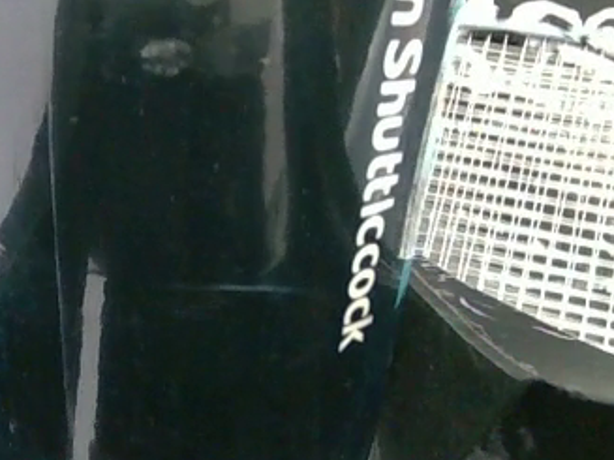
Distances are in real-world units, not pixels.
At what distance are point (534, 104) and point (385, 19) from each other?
34.6 cm

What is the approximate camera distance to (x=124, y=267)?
0.079 metres

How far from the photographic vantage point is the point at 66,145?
0.073 m

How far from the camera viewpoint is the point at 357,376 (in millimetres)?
101

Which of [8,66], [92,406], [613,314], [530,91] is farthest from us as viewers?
[530,91]

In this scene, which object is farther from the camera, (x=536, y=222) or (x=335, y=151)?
(x=536, y=222)

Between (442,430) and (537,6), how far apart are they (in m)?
0.364

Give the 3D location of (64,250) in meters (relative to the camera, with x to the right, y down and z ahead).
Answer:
(-0.027, 0.002, 0.080)

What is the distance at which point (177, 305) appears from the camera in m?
0.082

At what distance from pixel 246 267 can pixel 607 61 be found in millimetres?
368

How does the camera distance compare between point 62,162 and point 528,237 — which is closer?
point 62,162

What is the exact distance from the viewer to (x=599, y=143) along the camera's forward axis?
385 millimetres

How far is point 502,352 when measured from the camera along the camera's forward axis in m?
0.091

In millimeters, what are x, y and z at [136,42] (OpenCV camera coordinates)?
(-16, -18, 67)

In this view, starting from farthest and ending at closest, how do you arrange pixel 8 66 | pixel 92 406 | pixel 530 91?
pixel 530 91, pixel 92 406, pixel 8 66

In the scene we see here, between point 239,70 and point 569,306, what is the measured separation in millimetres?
322

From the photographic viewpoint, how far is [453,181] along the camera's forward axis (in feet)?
1.287

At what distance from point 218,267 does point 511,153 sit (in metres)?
0.334

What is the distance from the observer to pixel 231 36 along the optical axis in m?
0.067

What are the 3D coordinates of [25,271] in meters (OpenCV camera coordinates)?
(-0.033, 0.005, 0.084)

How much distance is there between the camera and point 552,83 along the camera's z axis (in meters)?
0.401

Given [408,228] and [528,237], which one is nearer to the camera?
[408,228]

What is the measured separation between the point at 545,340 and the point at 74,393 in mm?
58
